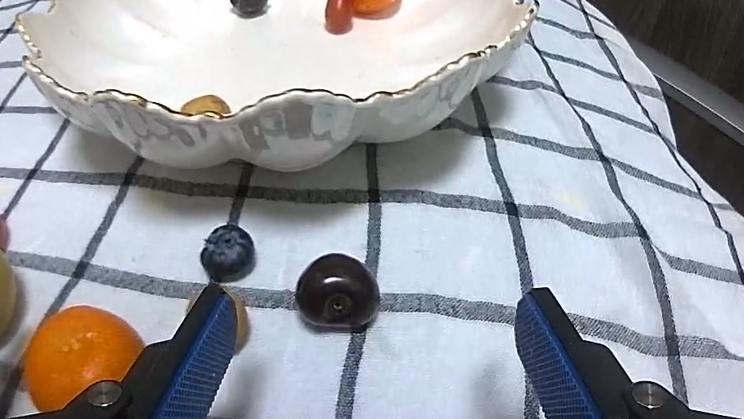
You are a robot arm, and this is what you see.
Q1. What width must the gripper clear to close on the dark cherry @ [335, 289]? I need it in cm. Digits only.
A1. 2.8

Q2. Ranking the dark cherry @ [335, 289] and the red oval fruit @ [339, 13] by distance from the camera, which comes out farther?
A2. red oval fruit

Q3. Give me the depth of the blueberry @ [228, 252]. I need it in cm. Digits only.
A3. 17.7

